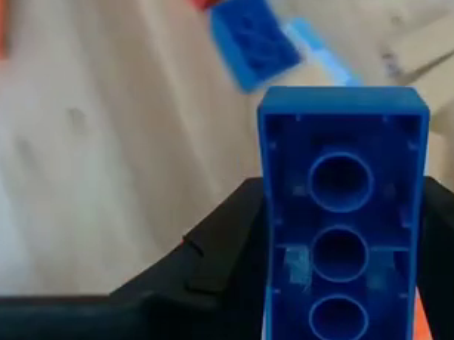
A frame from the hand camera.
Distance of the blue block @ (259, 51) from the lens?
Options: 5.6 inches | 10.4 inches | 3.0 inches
10.4 inches
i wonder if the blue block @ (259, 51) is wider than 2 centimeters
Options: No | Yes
Yes
